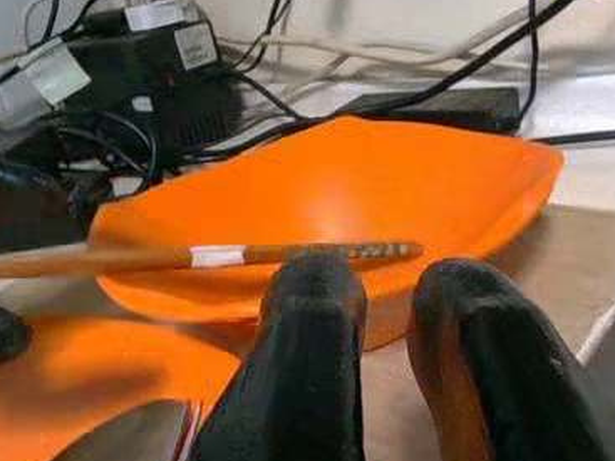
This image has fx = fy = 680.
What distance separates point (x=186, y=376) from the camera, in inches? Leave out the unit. 10.1
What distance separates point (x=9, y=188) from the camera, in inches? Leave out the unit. 8.5
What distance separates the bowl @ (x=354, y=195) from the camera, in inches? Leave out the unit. 13.6
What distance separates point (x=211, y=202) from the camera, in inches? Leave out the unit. 13.4
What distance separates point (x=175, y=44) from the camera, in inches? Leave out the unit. 22.8
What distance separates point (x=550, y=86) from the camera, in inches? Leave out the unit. 17.5
